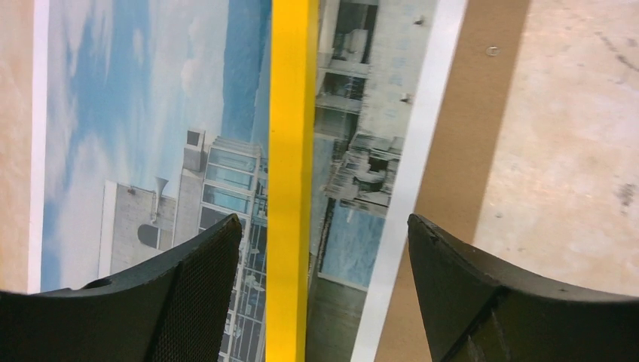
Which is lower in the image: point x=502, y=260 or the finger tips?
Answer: point x=502, y=260
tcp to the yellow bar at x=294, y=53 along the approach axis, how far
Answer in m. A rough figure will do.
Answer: 0.07 meters
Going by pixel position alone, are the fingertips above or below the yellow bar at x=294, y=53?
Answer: below
